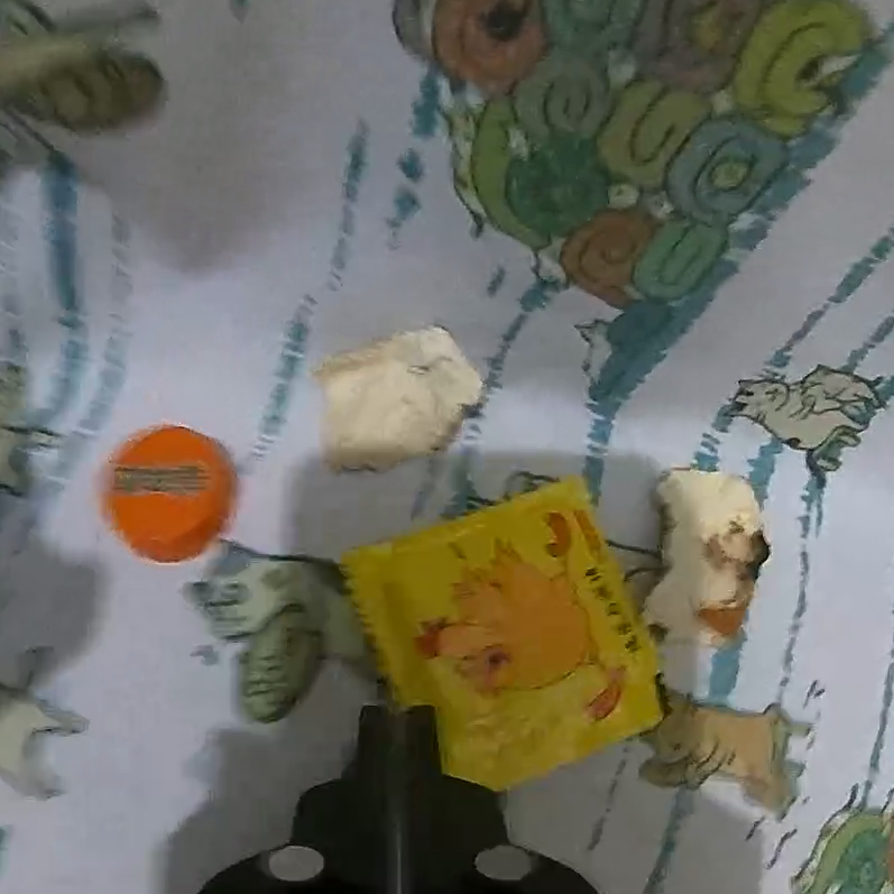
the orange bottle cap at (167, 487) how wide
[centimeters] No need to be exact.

~3 centimeters

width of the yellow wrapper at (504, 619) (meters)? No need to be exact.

~0.05 meters

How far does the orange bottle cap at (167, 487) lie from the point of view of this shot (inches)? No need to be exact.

~5 inches

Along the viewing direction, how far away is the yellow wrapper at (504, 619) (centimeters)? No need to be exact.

~12 centimeters

